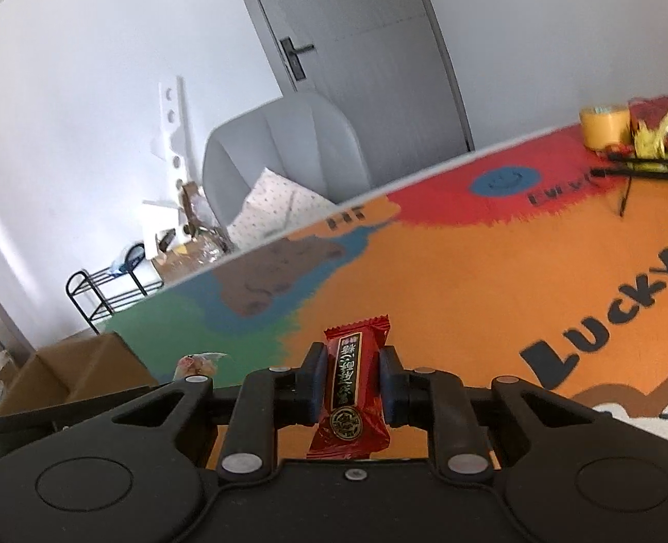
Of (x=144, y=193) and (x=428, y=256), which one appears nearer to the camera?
(x=428, y=256)

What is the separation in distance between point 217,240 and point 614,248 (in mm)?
1713

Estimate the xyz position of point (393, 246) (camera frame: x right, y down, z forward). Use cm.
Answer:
(6.6, -2.8, 42.3)

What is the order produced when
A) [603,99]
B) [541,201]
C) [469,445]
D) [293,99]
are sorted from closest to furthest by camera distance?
[469,445] < [541,201] < [603,99] < [293,99]

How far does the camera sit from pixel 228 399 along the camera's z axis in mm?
92

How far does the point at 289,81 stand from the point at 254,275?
1575 millimetres

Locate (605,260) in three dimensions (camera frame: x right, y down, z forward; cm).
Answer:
(23.0, -0.8, 26.7)

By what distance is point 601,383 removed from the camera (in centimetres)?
18.9

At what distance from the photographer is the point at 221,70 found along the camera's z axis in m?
1.678

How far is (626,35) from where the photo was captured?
585 millimetres

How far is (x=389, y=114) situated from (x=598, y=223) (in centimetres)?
175.0

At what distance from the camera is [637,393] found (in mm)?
169

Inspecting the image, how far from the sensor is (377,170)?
202.3 cm

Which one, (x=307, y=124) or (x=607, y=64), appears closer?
(x=607, y=64)

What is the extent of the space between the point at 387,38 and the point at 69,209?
203.8 centimetres

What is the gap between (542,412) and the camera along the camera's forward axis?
0.075 m

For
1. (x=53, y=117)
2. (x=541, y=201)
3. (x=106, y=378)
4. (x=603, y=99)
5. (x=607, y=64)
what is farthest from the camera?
(x=53, y=117)

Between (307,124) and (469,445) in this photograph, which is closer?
(469,445)

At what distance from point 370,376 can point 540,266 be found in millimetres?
246

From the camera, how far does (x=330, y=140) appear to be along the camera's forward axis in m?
1.053

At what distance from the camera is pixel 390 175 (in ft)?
6.706

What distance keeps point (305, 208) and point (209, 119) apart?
107.7 cm

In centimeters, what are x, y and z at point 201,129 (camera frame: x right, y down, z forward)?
(-68.7, -72.0, 180.1)
